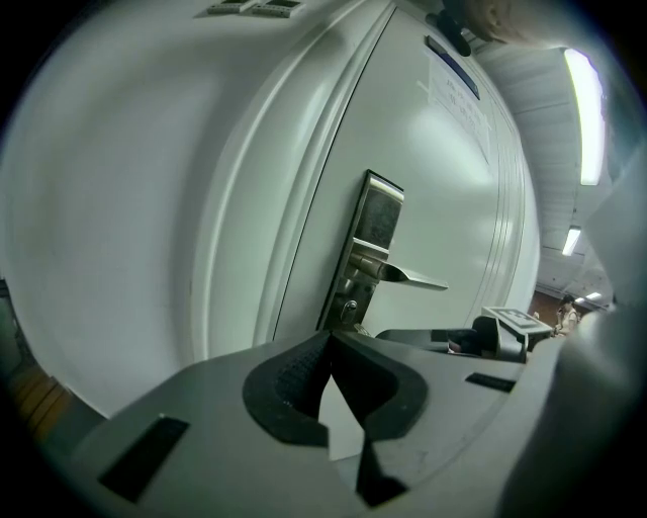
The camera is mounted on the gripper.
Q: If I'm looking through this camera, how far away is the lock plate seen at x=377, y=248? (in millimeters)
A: 203 mm
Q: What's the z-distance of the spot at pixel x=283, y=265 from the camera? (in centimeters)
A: 18.4 cm
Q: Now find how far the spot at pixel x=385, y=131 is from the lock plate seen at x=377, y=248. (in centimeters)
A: 18.8 cm
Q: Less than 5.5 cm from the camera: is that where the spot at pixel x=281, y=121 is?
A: no
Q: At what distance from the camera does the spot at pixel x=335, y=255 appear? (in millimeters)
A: 203 mm
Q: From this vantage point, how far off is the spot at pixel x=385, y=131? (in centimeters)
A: 18.9 cm
